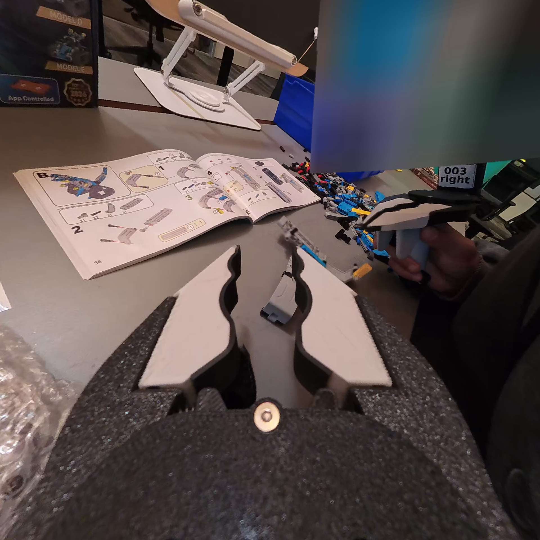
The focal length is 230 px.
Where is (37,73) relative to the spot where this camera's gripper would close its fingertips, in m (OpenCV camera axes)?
(-0.240, -0.189, 0.082)

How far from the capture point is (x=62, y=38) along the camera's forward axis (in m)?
0.23

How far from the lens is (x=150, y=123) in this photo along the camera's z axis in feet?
1.10

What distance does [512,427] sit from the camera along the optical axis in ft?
0.50

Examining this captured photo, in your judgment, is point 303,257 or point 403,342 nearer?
point 403,342

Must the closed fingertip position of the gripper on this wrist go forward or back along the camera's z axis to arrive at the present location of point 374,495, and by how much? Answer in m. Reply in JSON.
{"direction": "back", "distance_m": 0.112}

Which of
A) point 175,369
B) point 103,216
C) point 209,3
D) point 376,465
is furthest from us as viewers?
point 209,3

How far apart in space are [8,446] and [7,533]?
0.079 ft

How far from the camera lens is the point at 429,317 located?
0.999 ft

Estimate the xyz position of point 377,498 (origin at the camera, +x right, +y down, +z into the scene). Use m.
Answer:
(0.019, 0.041, 0.040)

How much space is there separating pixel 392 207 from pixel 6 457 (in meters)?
0.33

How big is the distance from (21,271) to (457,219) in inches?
14.93

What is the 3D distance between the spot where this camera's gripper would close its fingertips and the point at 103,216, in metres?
0.16

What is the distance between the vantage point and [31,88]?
0.24m

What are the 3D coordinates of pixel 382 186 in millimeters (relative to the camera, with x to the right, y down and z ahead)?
(325, -241, 656)

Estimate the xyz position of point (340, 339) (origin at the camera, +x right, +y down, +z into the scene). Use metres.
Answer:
(0.023, 0.023, 0.075)

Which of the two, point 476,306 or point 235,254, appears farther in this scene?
point 476,306

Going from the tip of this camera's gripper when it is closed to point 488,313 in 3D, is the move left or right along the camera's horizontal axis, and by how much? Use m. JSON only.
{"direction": "right", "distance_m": 0.209}

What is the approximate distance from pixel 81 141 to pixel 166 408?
1.048 ft

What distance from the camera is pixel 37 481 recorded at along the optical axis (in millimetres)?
79

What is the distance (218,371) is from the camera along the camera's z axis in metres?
0.07

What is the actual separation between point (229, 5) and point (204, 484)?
0.50 metres

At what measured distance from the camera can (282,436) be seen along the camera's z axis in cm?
4.9

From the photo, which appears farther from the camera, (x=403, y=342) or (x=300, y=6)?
(x=300, y=6)

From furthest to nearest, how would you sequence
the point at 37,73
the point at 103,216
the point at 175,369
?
1. the point at 37,73
2. the point at 103,216
3. the point at 175,369

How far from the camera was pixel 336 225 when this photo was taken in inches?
15.11

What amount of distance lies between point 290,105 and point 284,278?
1.740ft
